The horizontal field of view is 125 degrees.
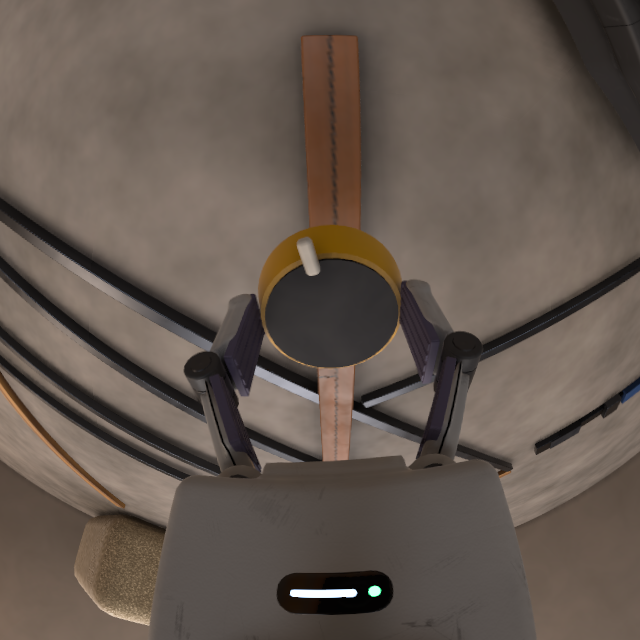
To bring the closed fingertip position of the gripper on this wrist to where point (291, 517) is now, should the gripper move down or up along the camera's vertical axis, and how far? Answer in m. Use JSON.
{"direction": "down", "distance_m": 0.037}

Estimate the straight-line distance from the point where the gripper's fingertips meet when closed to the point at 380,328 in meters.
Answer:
0.03

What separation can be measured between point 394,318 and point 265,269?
0.07 m

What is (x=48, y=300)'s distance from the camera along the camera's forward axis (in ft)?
0.92

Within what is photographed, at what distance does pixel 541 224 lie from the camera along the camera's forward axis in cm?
23.2

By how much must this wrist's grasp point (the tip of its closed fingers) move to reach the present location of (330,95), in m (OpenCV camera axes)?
(0.002, -0.155, 0.026)

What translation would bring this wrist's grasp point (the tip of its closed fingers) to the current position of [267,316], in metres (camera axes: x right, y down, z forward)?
(-0.030, -0.001, 0.005)

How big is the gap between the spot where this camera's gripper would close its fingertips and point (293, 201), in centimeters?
13.9

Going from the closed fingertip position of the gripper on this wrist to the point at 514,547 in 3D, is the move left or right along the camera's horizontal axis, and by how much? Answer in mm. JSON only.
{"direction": "right", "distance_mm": 30}

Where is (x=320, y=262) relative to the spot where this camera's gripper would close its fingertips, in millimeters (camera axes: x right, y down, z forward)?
(-5, -24, -12)

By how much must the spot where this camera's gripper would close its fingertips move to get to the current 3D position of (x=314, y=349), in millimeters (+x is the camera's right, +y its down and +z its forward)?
(-8, 16, 18)

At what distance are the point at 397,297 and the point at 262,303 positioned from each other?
0.212 ft

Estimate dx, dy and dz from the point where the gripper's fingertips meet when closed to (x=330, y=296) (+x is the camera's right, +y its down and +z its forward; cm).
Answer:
(0.0, -1.0, -0.2)

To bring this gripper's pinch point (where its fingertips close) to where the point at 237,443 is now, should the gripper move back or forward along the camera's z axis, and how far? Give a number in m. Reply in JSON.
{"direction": "back", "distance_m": 0.060}

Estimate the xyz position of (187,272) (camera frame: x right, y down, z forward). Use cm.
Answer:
(-13.1, -4.7, 26.9)

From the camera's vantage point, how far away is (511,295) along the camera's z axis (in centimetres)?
28.4

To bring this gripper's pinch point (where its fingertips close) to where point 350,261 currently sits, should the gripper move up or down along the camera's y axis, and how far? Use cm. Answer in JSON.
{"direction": "up", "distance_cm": 2.4}

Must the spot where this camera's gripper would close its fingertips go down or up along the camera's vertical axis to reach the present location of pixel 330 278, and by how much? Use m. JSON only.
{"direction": "up", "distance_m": 0.018}

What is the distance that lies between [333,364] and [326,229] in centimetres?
7.2

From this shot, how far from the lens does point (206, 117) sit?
0.18 metres
